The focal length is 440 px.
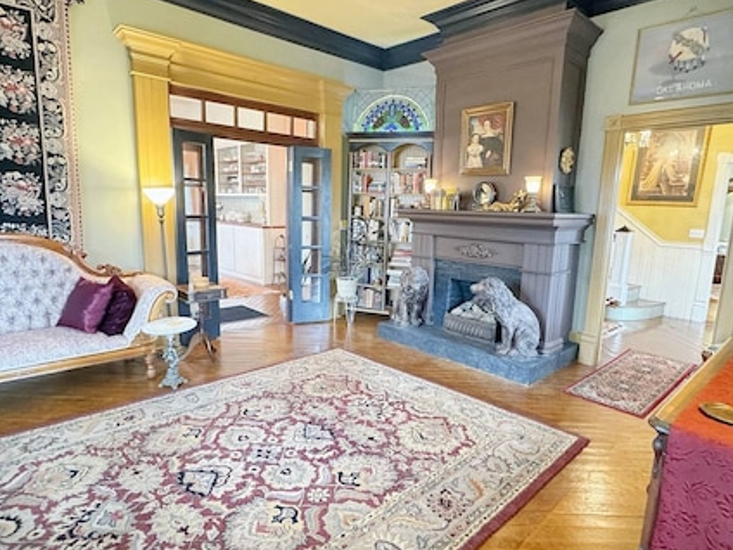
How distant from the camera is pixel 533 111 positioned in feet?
12.7

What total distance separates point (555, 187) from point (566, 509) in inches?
105

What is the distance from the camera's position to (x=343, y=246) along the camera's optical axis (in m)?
5.68

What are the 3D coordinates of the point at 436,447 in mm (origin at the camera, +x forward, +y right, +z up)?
(2598, 425, -1036)

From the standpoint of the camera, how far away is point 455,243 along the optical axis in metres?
4.37

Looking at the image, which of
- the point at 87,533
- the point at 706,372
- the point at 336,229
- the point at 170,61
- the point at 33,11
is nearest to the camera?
the point at 706,372

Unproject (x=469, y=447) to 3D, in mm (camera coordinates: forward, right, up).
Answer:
(2606, 624, -1041)

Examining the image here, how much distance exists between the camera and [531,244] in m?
3.80

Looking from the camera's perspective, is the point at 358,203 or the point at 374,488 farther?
the point at 358,203

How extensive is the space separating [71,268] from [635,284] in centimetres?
662

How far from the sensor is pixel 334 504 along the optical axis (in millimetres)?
2081

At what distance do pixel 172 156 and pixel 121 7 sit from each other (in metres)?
1.23

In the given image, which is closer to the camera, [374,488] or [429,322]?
[374,488]

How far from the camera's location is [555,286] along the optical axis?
382 centimetres

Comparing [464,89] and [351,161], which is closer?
[464,89]

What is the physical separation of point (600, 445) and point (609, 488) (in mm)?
463

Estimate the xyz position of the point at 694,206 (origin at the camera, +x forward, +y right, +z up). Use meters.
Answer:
(5.78, 4.38, 0.90)

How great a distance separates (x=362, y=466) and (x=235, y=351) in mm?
2242

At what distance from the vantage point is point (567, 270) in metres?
3.93

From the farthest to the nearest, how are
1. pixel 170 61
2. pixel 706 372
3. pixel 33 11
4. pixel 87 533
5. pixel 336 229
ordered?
pixel 336 229
pixel 170 61
pixel 33 11
pixel 87 533
pixel 706 372

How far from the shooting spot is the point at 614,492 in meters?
2.23

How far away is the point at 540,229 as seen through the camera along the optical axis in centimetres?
370

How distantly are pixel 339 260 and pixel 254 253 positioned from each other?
260cm
